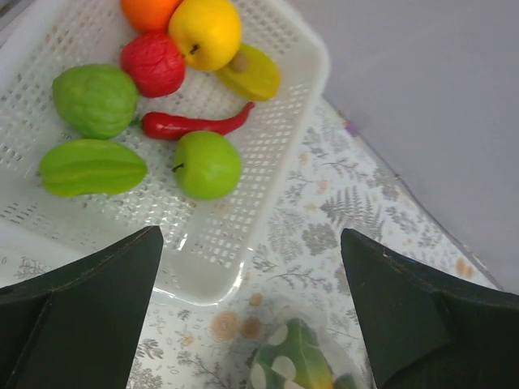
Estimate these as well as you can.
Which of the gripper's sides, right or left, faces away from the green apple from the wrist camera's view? right
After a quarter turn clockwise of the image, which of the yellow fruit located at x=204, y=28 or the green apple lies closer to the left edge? the green apple
